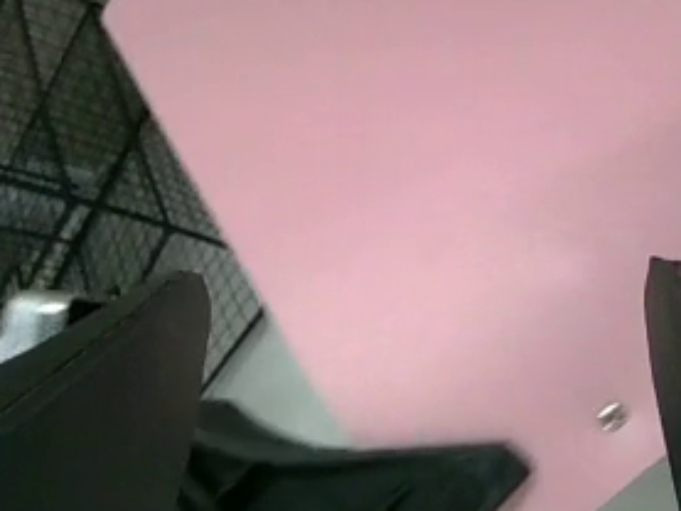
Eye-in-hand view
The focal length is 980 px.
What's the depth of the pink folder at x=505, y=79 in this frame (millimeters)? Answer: It's 345mm away.
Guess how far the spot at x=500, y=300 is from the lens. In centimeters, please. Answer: 31.9cm, roughly.
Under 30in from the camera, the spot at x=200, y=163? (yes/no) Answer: yes
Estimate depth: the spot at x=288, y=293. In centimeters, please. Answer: About 35.1cm.
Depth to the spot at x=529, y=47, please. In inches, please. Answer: It's 13.6in away.
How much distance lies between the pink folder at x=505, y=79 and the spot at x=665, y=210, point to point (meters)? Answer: Roughly 0.077m in a straight line.
